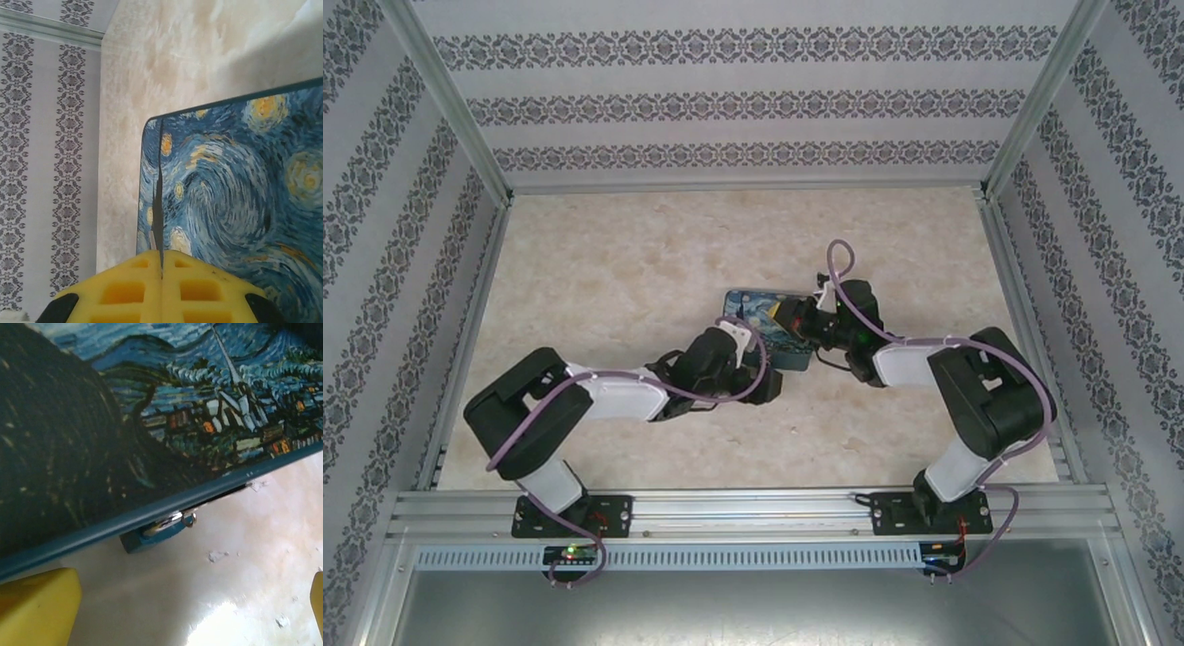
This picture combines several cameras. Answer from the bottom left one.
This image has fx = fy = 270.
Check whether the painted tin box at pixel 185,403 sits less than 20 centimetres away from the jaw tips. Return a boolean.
True

